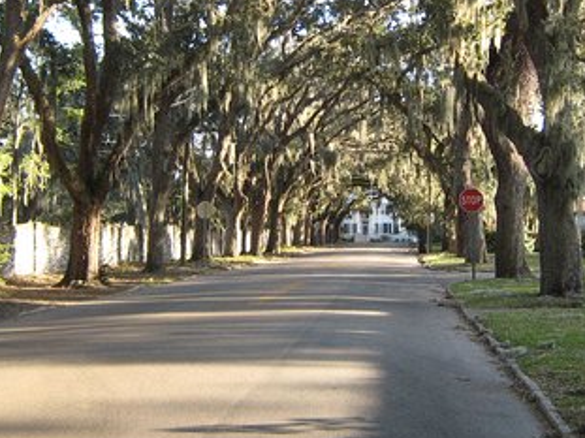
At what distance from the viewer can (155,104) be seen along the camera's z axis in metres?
32.1

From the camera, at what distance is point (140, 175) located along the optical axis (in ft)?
168

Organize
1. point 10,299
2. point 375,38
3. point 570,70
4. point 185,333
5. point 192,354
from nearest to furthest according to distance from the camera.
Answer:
point 192,354 < point 185,333 < point 570,70 < point 10,299 < point 375,38

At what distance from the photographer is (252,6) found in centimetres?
2900

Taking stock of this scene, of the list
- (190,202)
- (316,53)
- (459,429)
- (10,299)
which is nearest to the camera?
(459,429)

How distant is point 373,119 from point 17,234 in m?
29.0

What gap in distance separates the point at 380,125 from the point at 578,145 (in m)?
39.2

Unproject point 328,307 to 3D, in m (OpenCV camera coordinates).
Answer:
(0.71, 1.75, 20.44)

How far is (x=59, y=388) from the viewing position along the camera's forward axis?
411 inches

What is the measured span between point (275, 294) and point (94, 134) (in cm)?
688

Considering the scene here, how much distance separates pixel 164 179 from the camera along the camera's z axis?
36828 millimetres

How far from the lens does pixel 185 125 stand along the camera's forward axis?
125ft

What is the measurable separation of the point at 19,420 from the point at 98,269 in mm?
22861

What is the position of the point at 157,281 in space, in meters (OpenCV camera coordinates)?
(-4.38, 1.98, 32.90)

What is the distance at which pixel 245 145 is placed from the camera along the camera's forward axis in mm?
48326

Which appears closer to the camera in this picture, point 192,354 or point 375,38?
point 192,354

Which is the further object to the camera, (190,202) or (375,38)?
(190,202)

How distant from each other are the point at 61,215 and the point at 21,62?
1236 inches

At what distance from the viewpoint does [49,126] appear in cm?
2590

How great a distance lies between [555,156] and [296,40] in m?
21.4

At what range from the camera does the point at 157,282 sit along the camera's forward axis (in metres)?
32.1

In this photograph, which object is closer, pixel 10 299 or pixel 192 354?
pixel 192 354

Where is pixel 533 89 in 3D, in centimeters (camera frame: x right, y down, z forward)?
(577, -312, 2418)
